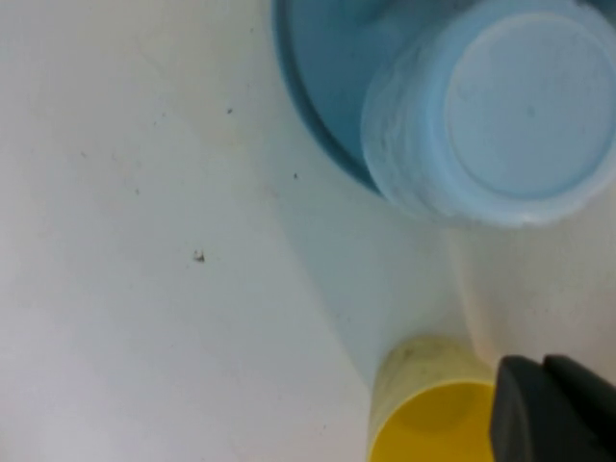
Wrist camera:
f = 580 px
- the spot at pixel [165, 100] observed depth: 31 centimetres
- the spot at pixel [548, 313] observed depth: 32 centimetres
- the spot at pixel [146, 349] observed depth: 33 centimetres
